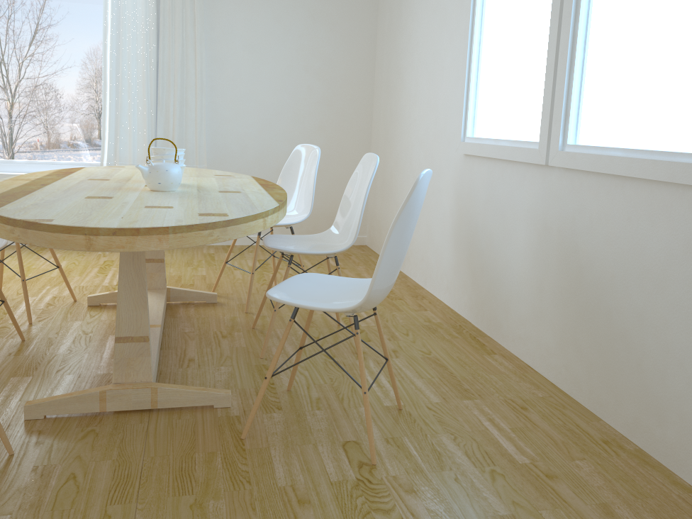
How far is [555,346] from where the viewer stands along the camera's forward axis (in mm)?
2630

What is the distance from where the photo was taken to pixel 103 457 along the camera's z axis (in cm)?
194

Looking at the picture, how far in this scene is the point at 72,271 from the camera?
410 centimetres

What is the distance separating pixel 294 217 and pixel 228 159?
1613 millimetres

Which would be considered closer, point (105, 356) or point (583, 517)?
point (583, 517)

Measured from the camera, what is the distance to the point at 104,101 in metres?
4.68

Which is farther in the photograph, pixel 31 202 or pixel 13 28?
pixel 13 28

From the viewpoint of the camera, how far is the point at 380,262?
1848 mm

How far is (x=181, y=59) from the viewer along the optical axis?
184 inches

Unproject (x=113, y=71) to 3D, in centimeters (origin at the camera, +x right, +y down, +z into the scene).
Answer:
(-173, -140, 460)

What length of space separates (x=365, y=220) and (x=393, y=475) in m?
3.62

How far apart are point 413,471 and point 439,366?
0.87 m

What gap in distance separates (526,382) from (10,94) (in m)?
4.19

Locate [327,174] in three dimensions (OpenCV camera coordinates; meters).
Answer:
(-0.15, -0.71, 5.23)

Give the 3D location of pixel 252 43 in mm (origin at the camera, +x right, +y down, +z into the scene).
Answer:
(-737, -1704, 4860)

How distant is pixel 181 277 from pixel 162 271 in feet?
2.20

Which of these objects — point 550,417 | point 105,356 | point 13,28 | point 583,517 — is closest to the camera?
point 583,517

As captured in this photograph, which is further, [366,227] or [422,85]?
[366,227]

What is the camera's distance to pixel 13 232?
1.75 meters

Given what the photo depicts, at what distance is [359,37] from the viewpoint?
5.04 meters

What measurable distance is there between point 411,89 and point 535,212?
1.85 m

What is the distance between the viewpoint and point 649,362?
2091 mm

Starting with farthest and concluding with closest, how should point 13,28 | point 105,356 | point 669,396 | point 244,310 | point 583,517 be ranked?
point 13,28
point 244,310
point 105,356
point 669,396
point 583,517
